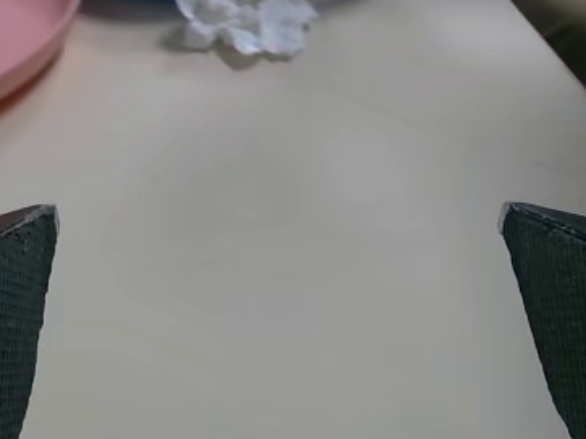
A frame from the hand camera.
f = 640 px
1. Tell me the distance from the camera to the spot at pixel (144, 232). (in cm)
about 23.6 cm
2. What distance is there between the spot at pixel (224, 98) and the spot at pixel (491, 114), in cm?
about 11.8 cm
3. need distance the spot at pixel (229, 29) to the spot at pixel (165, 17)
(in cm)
about 5.2 cm
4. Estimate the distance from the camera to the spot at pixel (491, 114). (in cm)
about 28.3 cm
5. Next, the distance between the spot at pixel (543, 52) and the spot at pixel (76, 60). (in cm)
about 23.1 cm
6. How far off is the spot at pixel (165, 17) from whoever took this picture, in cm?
about 34.5 cm
